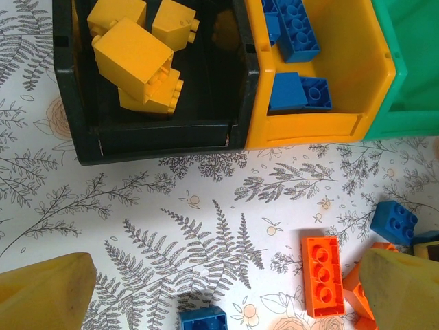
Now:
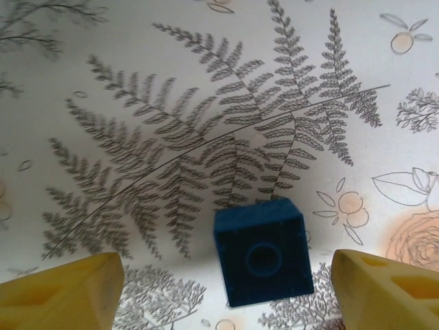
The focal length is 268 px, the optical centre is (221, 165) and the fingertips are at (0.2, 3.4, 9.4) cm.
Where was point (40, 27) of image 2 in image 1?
[102, 202]
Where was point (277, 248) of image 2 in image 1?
out of view
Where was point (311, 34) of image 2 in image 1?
[233, 222]
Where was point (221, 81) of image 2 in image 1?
[189, 240]
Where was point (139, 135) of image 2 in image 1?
[142, 264]
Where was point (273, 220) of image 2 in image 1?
[211, 316]
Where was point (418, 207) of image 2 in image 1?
[282, 314]
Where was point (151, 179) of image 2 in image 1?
[143, 291]
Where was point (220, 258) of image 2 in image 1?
out of view
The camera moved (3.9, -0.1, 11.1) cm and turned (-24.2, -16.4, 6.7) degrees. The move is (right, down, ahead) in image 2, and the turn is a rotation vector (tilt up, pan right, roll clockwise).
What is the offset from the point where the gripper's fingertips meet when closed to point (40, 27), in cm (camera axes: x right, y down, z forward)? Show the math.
Same point in image 1: (102, 202)
Lens distortion: small
Corrected for the turn = (102, 202) rotated by (24.2, 16.4, -6.7) degrees = (183, 96)
Parallax in x = 183 - 40 = 143 px
Pixels from centre = 183 - 221 = -38 px
Depth = (focal length · move right - pixels from centre · move ahead) / parallax = (268 · 3.9 - (-38) · 11.1) / 143 = (1045.2 - (-421.8)) / 143 = 1467 / 143 = 10.3 cm
Right of the camera = (x - centre x) · depth / focal length = (40 - 221) · 10.3 / 268 = -7.0 cm
Down from the camera = (y - centre y) · depth / focal length = (27 - 165) · 10.3 / 268 = -5.3 cm
From the fingertips = (right, down, depth) - fingertips = (-7.0, -5.3, 10.3) - (0.2, 3.4, 9.4) = (-7.2, -8.7, 0.9) cm
Is that point where the fingertips would close? no
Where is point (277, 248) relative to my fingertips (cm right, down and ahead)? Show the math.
Same point in image 1: out of view, so can't triangulate
Depth ≈ 9.5 cm
Right of the camera = (x - centre x) · depth / focal length = (277 - 221) · 9.5 / 268 = 2.0 cm
Down from the camera = (y - centre y) · depth / focal length = (248 - 165) · 9.5 / 268 = 2.9 cm
From the fingertips = (right, down, depth) - fingertips = (2.0, 2.9, 9.5) - (0.2, 3.4, 9.4) = (1.8, -0.5, 0.1) cm
Is that point where the fingertips would close? yes
